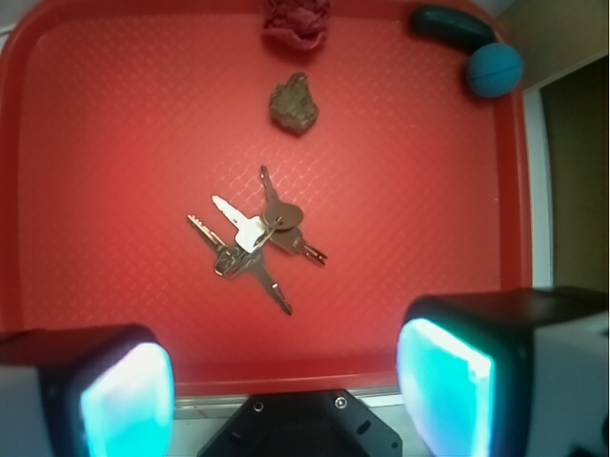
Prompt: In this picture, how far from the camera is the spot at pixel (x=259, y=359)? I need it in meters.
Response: Its depth is about 0.235m.

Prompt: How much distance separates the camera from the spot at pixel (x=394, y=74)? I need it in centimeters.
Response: It's about 24.8cm away.

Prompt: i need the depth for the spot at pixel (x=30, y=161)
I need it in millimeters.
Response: Somewhere near 221mm.

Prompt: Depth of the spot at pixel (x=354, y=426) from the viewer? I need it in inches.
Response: 8.9in, roughly.

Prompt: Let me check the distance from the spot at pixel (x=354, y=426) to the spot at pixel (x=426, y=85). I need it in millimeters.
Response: About 273mm, straight-line.

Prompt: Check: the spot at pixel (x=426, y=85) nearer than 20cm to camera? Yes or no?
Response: No.

